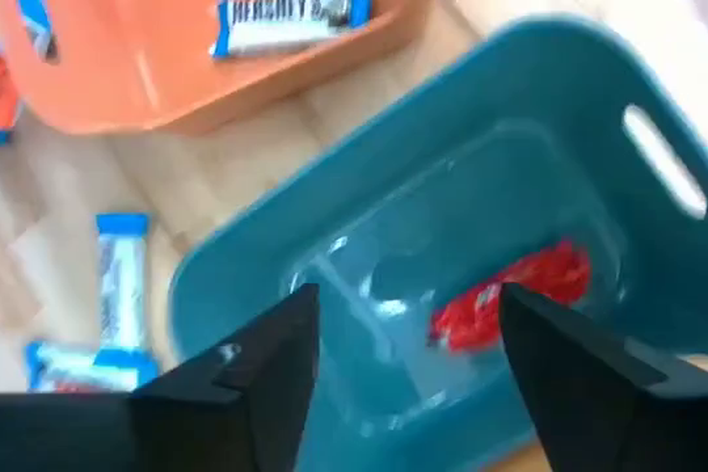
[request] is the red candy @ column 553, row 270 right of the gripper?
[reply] Yes.
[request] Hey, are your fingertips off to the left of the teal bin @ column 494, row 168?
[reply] Yes.
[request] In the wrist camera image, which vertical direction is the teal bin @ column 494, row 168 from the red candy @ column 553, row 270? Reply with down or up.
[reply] up
